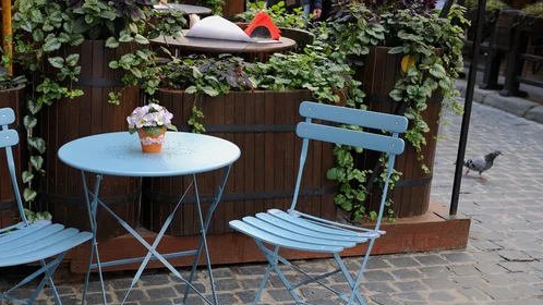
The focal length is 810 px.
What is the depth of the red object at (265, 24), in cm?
592.2
